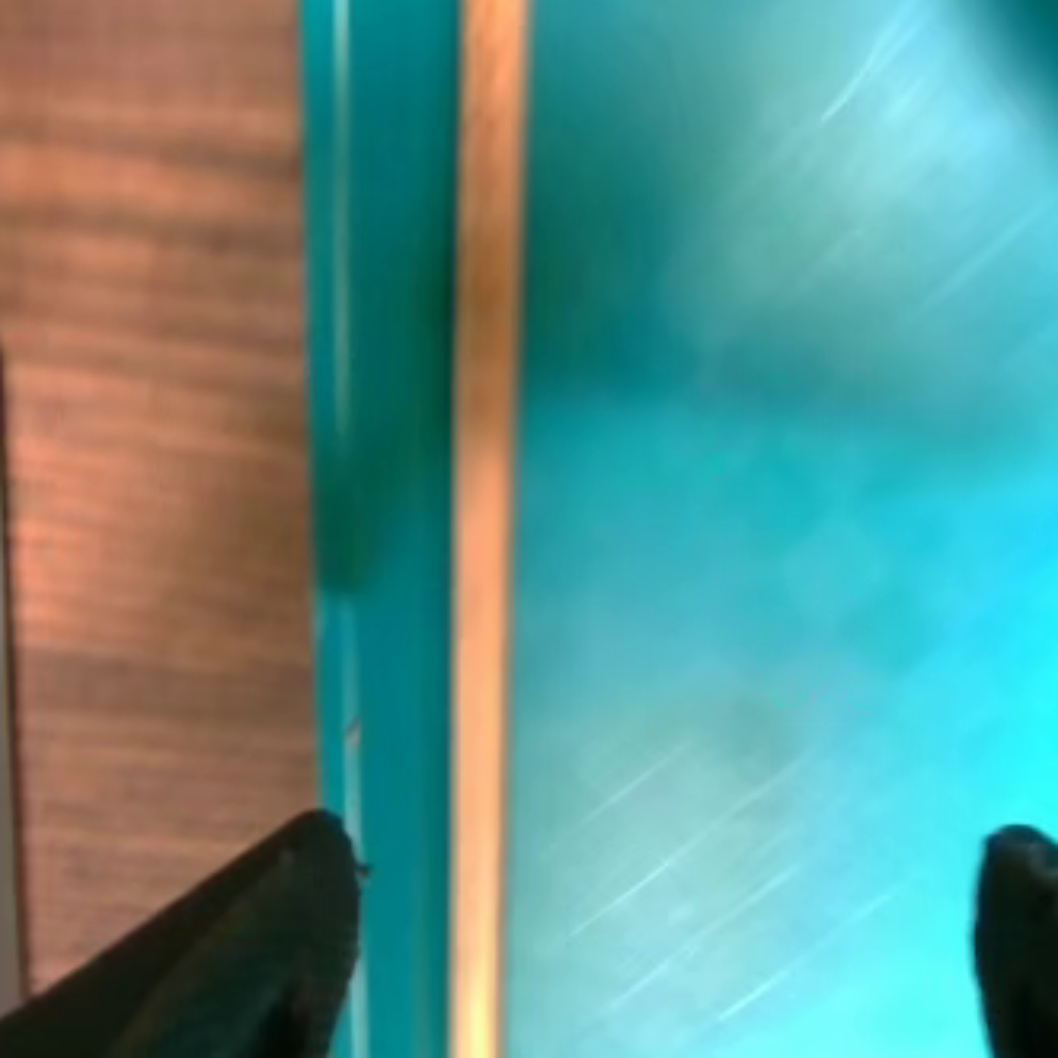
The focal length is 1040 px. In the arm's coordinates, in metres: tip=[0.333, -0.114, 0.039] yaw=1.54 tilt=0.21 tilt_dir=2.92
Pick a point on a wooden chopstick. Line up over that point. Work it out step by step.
Wooden chopstick: at (490, 404)
Where the gripper would land: (651, 666)
Error right in the image ≈ -0.020 m
Error up in the image ≈ 0.036 m
Image right, in the arm's axes = (cos(yaw), sin(yaw)) = (cos(1.54), sin(1.54)) = (0.031, 1.000)
Image up, in the arm's axes = (-sin(yaw), cos(yaw)) = (-1.000, 0.031)
Move = error right * image right + error up * image up = -0.020 * (0.031, 1.000) + 0.036 * (-1.000, 0.031) = (-0.037, -0.019) m
New position = tip + move = (0.333, -0.114) + (-0.037, -0.019) = (0.296, -0.133) m
Distance to move = sqrt((-0.037)^2 + (-0.019)^2) = 0.042 m
Lined up before the move (within 0.02 m)? 0.042 >= 0.02, so no
